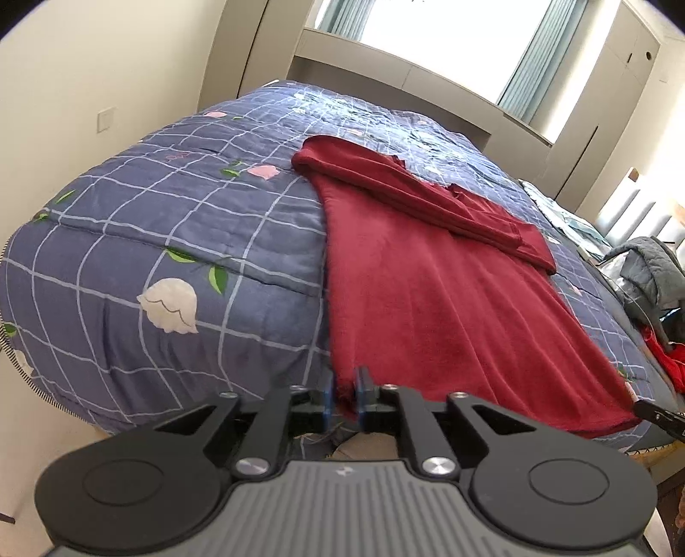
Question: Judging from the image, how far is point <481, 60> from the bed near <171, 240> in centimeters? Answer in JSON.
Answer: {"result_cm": 264.0}

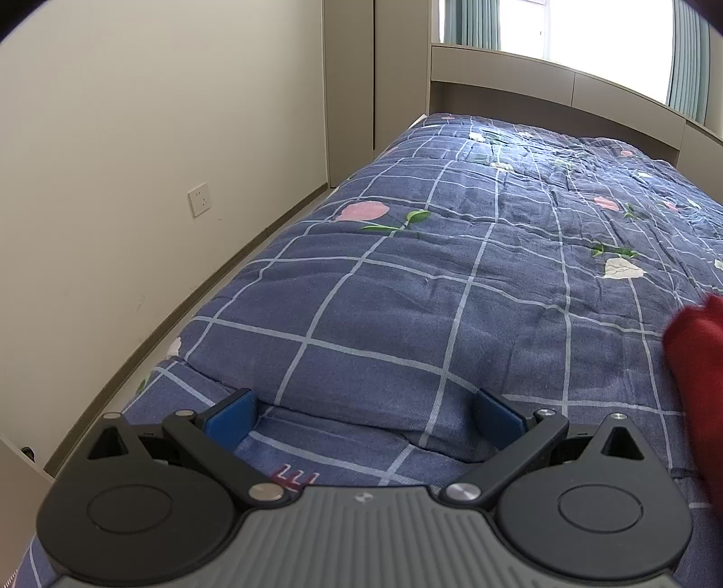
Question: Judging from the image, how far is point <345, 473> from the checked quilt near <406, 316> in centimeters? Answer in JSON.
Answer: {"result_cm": 8.6}

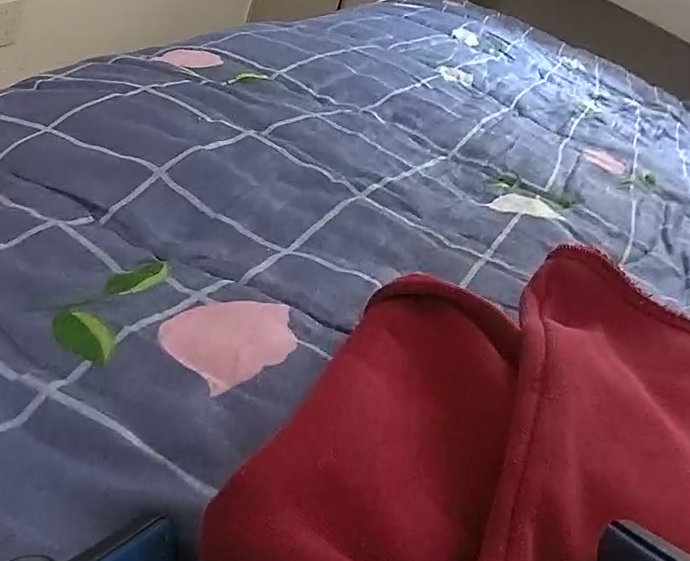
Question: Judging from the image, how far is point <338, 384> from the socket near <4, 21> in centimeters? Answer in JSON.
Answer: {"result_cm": 118.7}

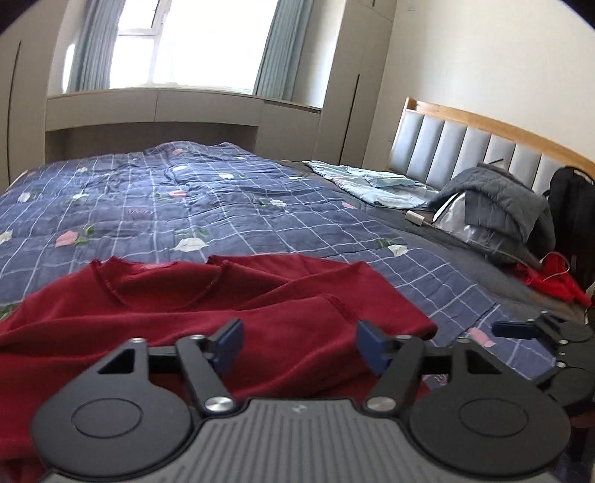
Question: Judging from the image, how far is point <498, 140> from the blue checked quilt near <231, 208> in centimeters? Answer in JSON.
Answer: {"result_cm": 139.7}

